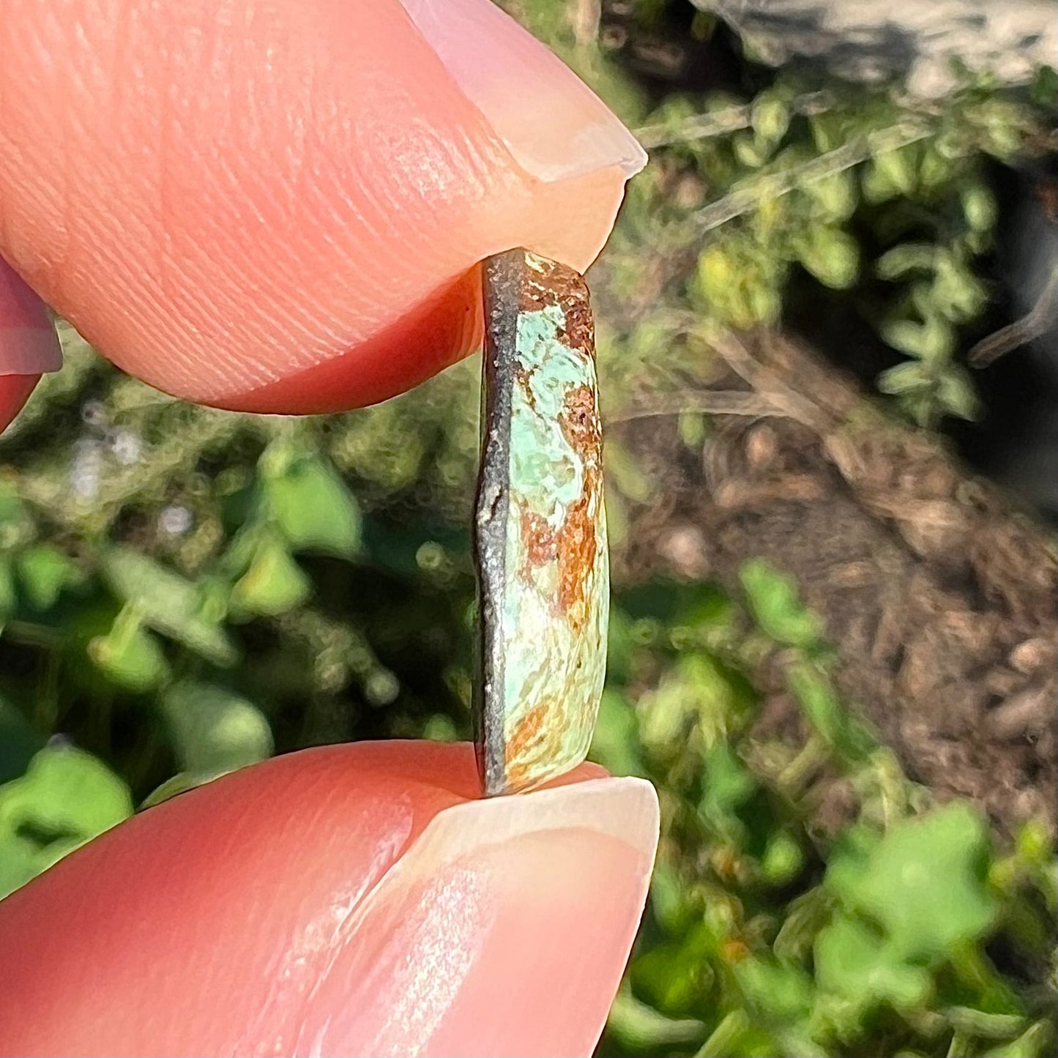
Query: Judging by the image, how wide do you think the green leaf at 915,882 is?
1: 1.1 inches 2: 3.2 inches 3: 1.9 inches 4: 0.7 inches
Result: 4
